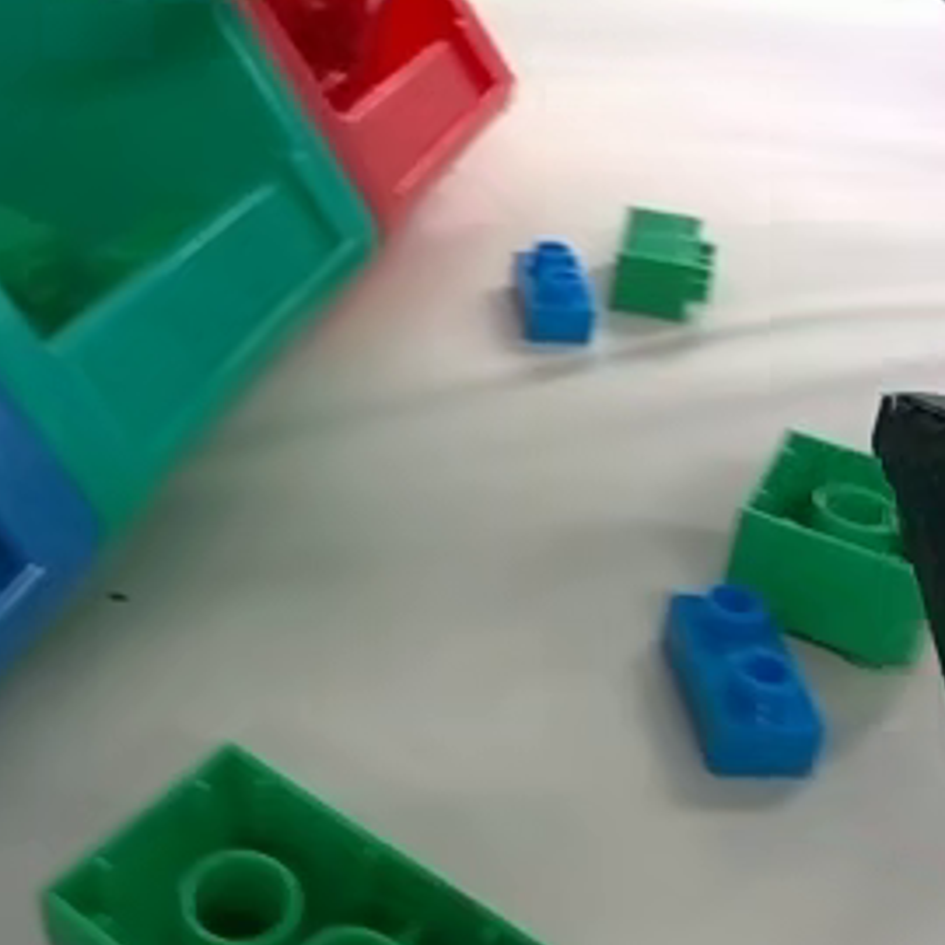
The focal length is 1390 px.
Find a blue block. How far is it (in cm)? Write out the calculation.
Position in the image: (754, 708)
Opposite edges: (708, 592), (777, 775)
Size in pixels = sqrt((777 - 708)**2 + (775 - 592)**2) = 196 px
Actual size ~ 3.0 cm
Distance from the camera = focal length * actual size / size in pixels = 1390 * 3.0 / 196 = 21.3 cm
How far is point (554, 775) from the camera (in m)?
0.204
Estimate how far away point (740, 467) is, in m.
0.283
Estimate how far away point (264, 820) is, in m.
0.165
